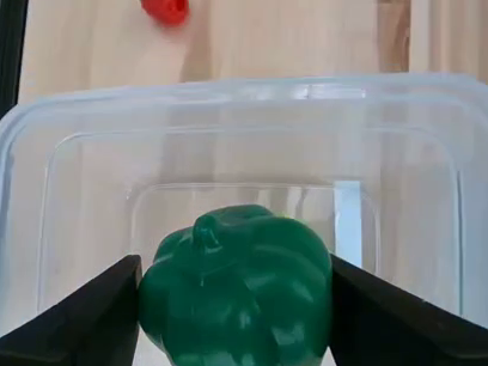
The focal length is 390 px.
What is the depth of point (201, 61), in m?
0.21
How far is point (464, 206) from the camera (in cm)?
11.4
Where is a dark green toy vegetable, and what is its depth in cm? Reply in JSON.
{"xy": [235, 316], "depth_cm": 7.9}
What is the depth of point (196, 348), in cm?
8.1
